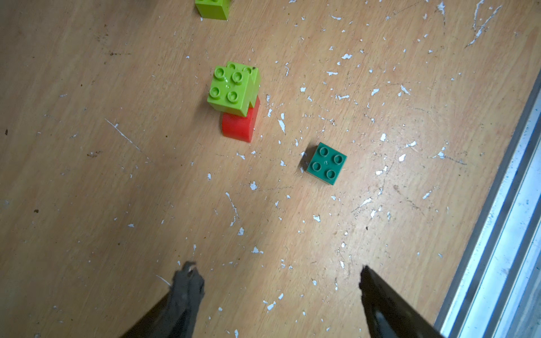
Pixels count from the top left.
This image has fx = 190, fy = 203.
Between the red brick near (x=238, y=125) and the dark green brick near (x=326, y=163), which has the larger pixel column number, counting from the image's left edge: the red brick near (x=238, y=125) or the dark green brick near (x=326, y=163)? The dark green brick
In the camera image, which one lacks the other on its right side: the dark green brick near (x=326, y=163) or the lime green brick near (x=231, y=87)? The dark green brick
